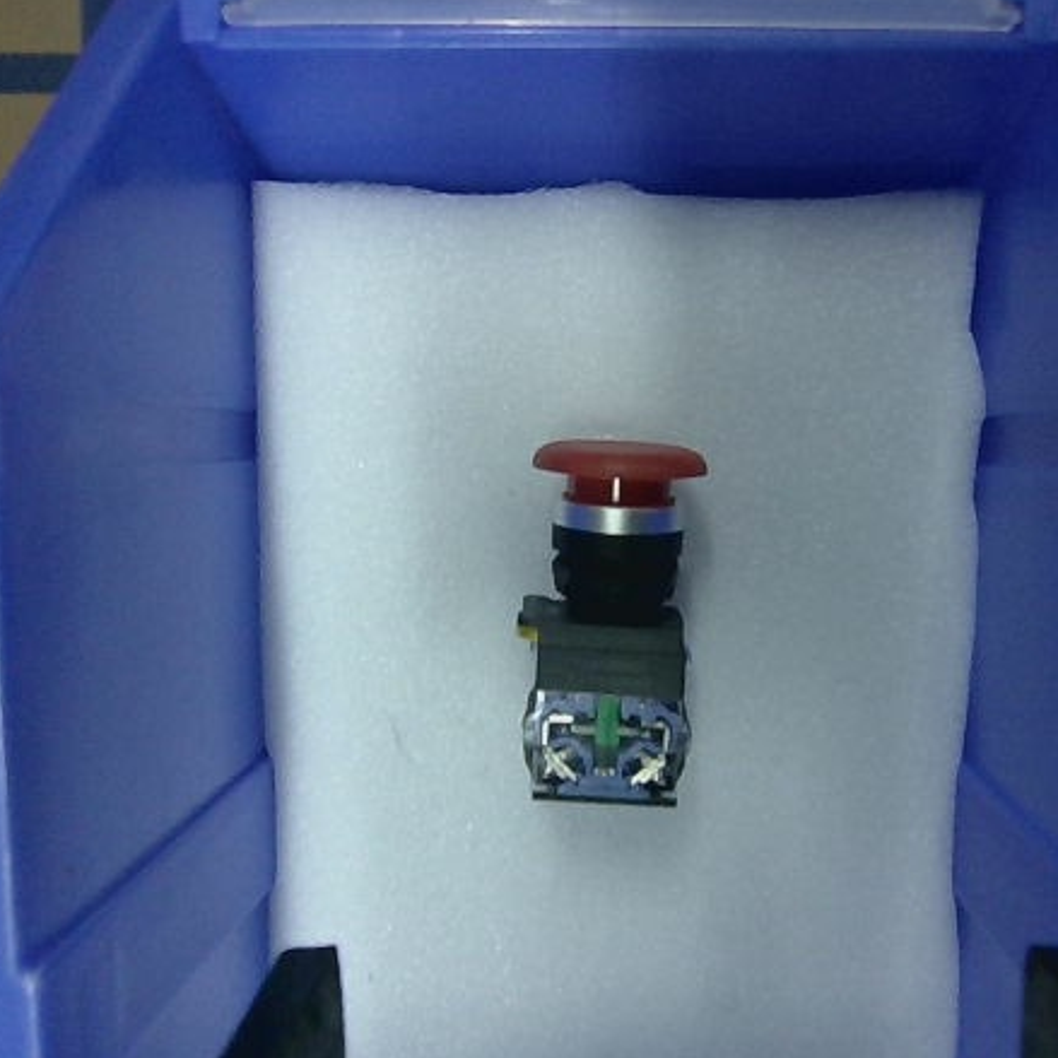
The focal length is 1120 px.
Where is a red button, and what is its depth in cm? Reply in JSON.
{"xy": [618, 473], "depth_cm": 23.6}
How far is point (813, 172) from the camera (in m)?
0.256
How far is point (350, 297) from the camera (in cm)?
26.3
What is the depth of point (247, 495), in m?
0.261
